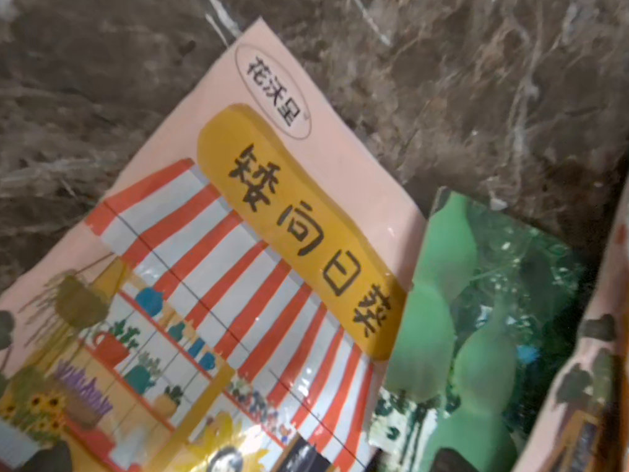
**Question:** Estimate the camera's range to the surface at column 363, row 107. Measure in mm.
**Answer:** 134 mm

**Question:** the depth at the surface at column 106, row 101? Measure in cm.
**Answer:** 10.0 cm

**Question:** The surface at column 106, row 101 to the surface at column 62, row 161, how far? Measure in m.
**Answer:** 0.018 m

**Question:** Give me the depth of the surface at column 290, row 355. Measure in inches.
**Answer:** 4.8 in

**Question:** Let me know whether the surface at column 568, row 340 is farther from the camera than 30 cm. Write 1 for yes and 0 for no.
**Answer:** 0

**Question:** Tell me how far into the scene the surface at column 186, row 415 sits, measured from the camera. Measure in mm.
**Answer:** 106 mm

